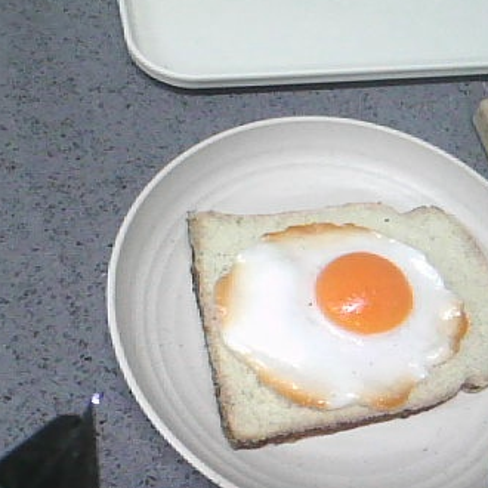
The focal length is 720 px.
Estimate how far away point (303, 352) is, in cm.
28.9
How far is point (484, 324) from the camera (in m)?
0.317
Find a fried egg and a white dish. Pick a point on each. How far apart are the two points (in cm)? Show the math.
Fried egg: at (340, 314), depth ≈ 29.9 cm
White dish: at (413, 472), depth ≈ 29.2 cm
Gap in the image plane ≈ 7.0 cm
Depth gap = 29.9 - 29.2 = 0.7 cm
Distance = sqrt(gap in the image plane^2 + depth gap^2) = sqrt(7.0^2 + 0.7^2) = 7.0 cm
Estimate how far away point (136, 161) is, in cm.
35.6
